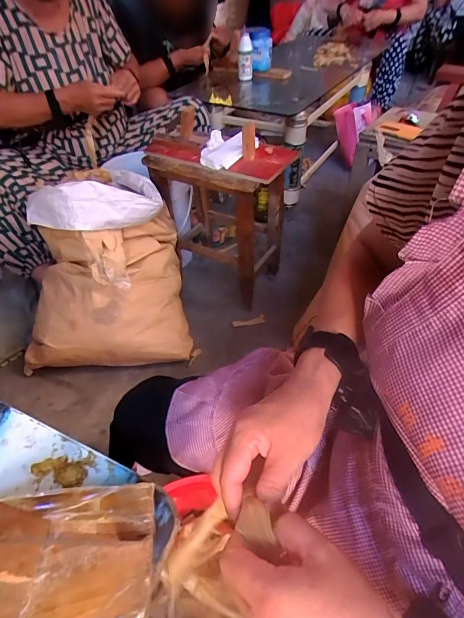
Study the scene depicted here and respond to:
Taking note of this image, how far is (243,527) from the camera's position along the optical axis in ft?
0.855

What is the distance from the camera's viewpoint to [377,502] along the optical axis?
292 mm

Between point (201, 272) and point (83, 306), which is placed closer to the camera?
point (83, 306)

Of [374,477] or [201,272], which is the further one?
[201,272]

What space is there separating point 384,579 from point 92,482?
0.851 feet

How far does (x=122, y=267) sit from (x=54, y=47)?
0.716m

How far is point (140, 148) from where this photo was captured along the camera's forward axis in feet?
3.752

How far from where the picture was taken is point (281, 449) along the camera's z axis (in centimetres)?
28.0

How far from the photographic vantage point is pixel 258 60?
134.2cm

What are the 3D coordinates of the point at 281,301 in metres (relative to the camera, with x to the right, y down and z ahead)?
(0.164, -0.023, 1.180)

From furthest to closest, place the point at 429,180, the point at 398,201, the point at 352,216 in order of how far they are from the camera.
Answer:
the point at 352,216 → the point at 398,201 → the point at 429,180

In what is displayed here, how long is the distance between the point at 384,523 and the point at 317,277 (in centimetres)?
101.1

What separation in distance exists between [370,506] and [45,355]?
2.885 feet

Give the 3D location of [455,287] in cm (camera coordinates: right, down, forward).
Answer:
(14.3, -1.4, 22.8)

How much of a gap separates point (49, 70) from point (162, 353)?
87.5 centimetres

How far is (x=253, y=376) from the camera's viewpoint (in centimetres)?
44.9

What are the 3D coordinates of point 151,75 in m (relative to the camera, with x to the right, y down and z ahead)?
(-0.303, -0.880, 1.338)

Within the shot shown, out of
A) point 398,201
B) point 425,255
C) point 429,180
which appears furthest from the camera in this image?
point 398,201

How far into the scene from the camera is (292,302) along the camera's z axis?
3.846ft

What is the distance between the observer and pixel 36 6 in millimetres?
1004

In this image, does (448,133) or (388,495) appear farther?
(388,495)

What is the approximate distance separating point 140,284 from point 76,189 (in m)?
0.272

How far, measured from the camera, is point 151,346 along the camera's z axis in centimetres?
95.0
